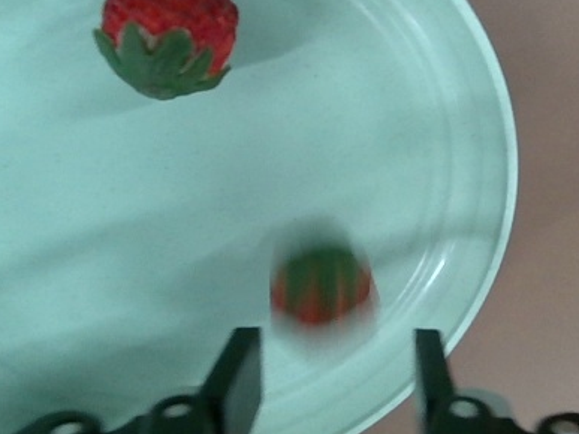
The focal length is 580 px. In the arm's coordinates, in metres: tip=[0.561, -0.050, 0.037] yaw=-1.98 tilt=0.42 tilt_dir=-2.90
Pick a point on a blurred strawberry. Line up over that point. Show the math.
Blurred strawberry: pixel (322, 286)
Spot straight below the gripper: (323, 317)
Offset right in the picture: about 0.001 m
Offset up in the picture: about 0.008 m
Picture right, in the arm's axes = (cos(yaw), sin(yaw)) = (cos(-1.98), sin(-1.98)) = (-0.398, -0.917)
Picture up, in the arm's axes = (-sin(yaw), cos(yaw)) = (0.917, -0.398)
Move = offset right * picture right + offset up * picture up = 0.001 * (-0.398, -0.917) + 0.008 * (0.917, -0.398) = (0.007, -0.004) m
Goal = tip + move = (0.561, -0.050) + (0.007, -0.004) = (0.568, -0.054) m
Distance to move = sqrt(0.007^2 + (-0.004)^2) = 0.008 m
Lined up already (within 0.02 m)? 0.008 < 0.02, so yes
